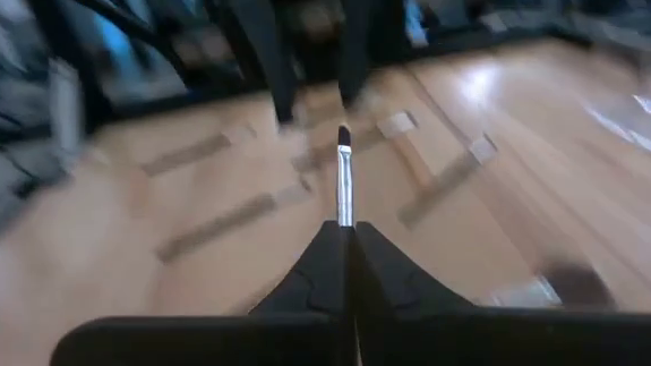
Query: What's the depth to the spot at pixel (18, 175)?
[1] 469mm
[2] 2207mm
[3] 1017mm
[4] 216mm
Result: 1
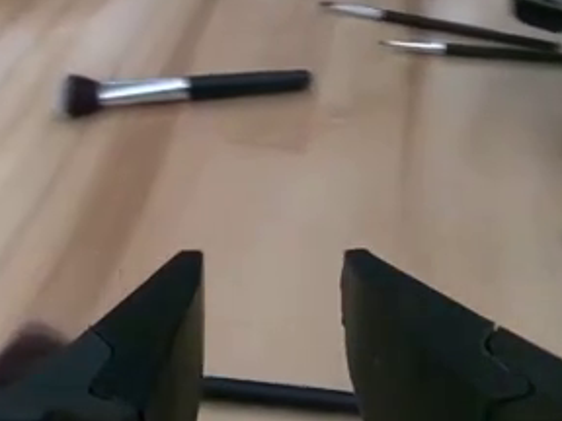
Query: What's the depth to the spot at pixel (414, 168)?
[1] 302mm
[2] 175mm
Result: 1
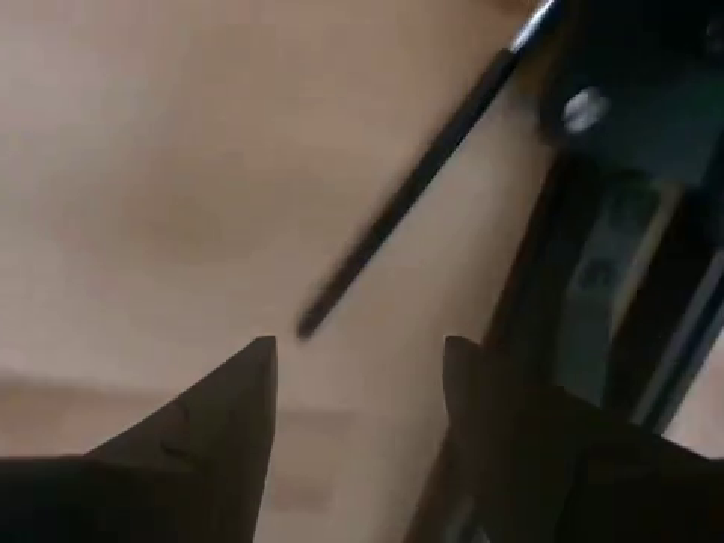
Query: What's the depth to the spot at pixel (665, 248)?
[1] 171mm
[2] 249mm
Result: 1
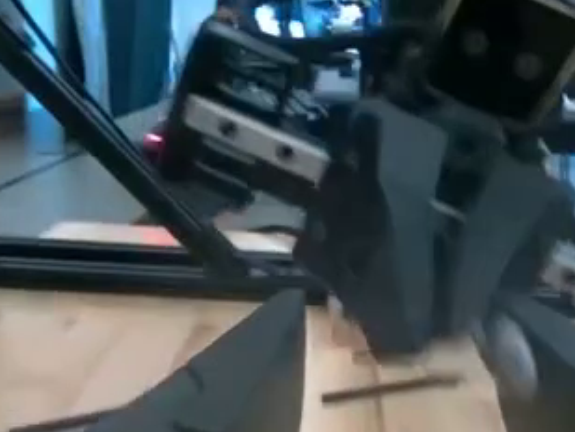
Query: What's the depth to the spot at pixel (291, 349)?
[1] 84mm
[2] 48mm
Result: 1
